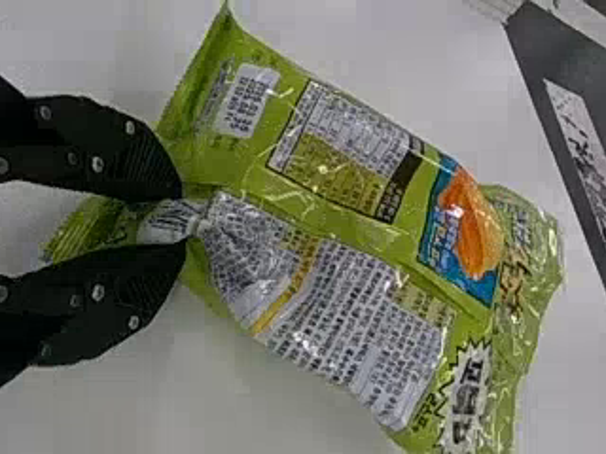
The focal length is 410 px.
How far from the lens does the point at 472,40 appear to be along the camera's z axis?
0.458 m

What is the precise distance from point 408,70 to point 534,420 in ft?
0.972

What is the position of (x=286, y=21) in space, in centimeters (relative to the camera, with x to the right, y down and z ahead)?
(-1.3, -16.3, 32.4)

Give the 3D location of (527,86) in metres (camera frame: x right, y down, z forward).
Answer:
(1.261, -0.794, 2.272)

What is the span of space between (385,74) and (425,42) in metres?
0.090

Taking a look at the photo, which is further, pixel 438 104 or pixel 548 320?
pixel 438 104

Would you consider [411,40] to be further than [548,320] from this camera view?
Yes

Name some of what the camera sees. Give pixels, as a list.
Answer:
- green snack bag (338,227)

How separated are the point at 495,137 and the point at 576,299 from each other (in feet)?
0.538

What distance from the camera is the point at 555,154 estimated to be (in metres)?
2.102

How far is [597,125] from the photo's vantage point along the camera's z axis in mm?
2521

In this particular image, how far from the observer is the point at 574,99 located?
2522mm

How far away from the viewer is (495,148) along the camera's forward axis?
0.385m

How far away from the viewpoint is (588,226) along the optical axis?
196.0 cm

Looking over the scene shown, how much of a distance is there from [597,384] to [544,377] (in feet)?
0.205

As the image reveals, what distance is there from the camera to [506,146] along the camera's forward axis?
39.7 cm

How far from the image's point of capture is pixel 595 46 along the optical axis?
10.348 ft

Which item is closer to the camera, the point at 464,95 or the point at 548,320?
the point at 548,320
